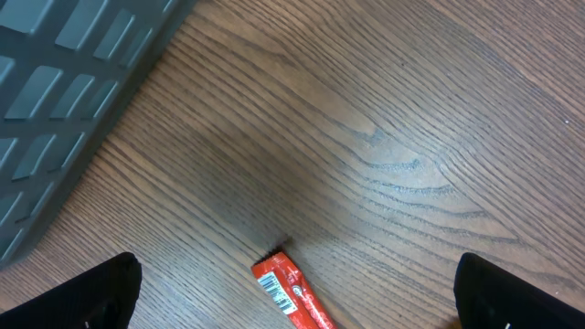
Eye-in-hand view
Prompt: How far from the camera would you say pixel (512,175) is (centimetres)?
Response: about 21.1 cm

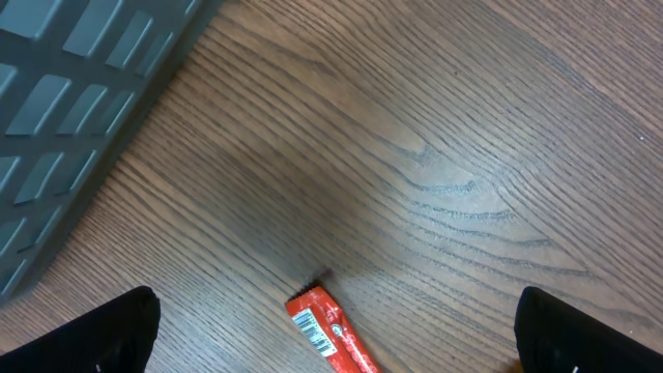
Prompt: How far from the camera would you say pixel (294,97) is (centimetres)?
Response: about 21.4 cm

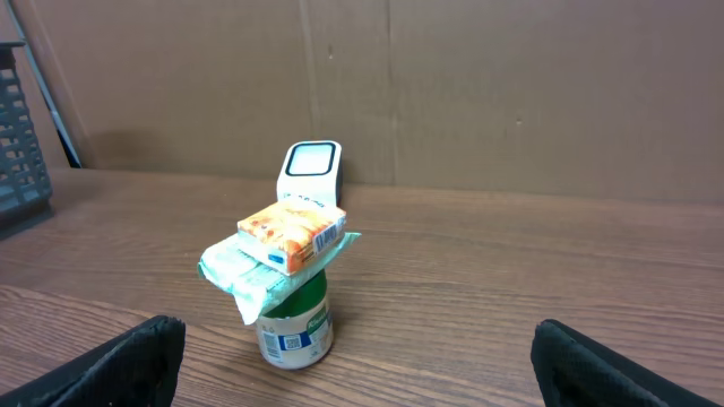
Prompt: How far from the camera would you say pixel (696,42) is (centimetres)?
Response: about 44.2 cm

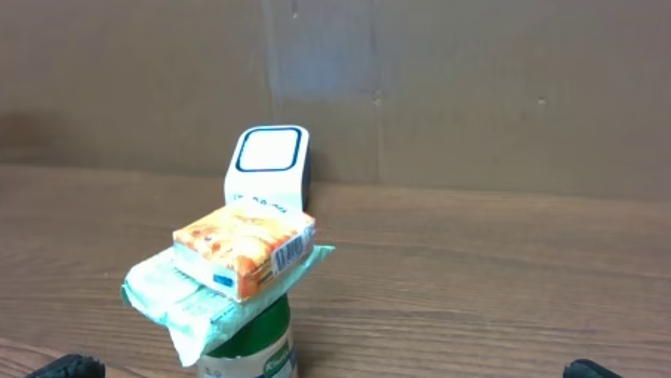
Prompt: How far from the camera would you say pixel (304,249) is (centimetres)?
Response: about 29.8 cm

